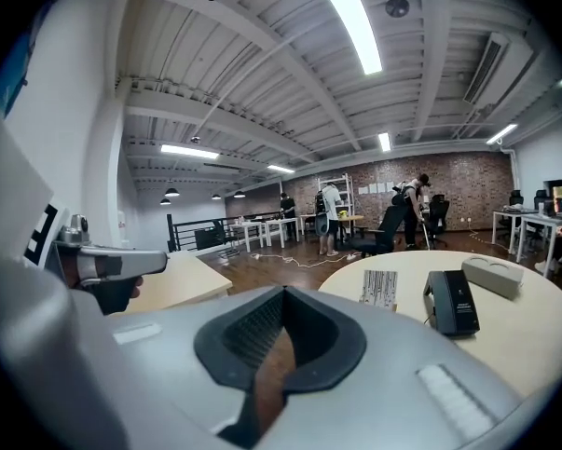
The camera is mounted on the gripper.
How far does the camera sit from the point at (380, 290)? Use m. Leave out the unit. 0.30
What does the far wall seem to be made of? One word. Brick
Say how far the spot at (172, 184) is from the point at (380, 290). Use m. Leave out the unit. 6.32
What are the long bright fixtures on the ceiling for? They are used to light up the room.
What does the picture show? A fisheye view from a gripper shows a large office-like room with a round table holding a few small items nearby, and people standing among desks and chairs farther back.
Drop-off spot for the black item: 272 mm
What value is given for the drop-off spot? The drop-off spot is given as 272 mm.
